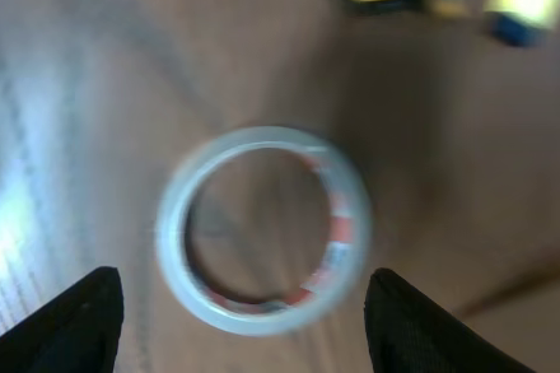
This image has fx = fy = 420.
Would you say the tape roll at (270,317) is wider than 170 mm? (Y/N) N
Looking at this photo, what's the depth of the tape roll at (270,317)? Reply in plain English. 187 mm from the camera.
